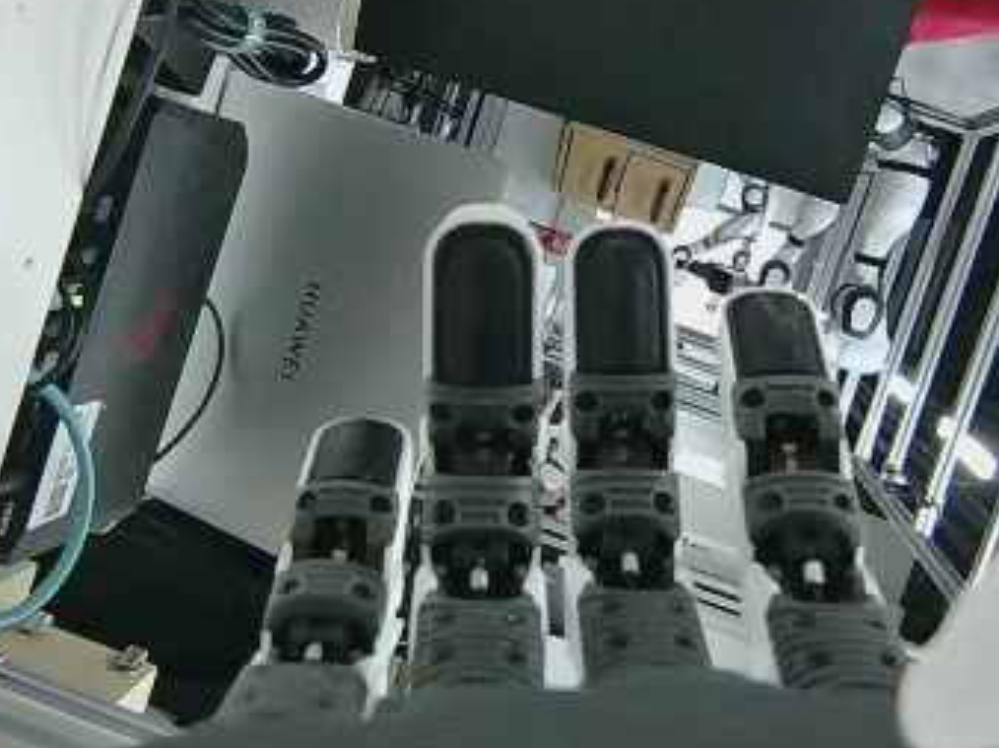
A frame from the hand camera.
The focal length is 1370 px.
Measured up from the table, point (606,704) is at 10 in.
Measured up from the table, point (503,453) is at 10 in.
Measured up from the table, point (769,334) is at 11 in.
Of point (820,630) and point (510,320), point (510,320) is lower.
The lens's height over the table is 10 in.
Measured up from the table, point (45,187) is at 0 in.
